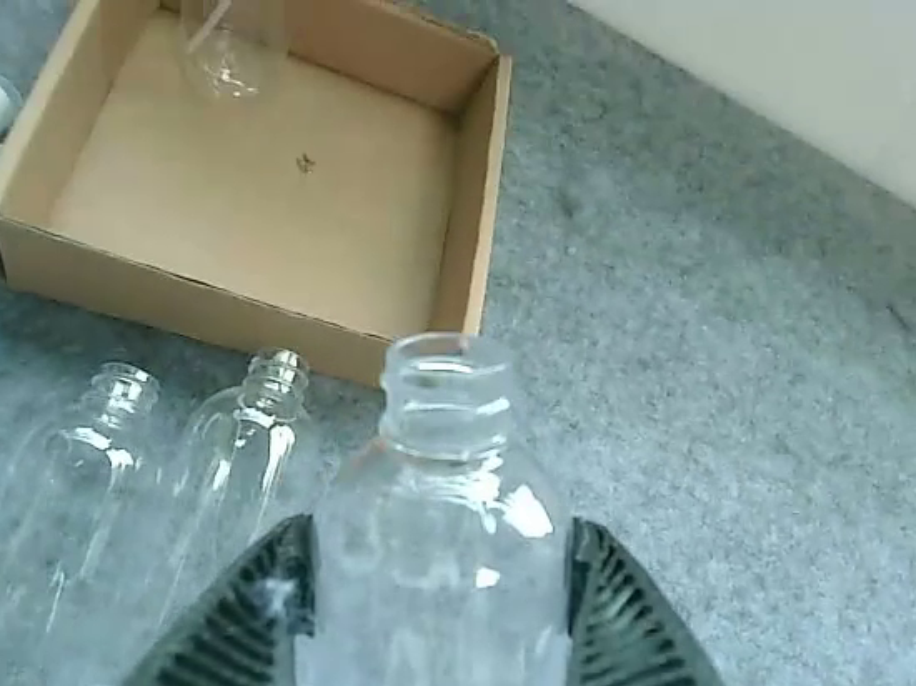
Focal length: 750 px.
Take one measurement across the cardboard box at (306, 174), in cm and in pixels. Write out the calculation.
Actual size ≈ 15.4 cm
Edge pixels: (29, 101), (492, 223)
Apparent size = sqrt((492 - 29)^2 + (223 - 101)^2) = 479 px
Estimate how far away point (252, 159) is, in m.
0.300
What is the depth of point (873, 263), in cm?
42.8
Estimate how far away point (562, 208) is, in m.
0.354
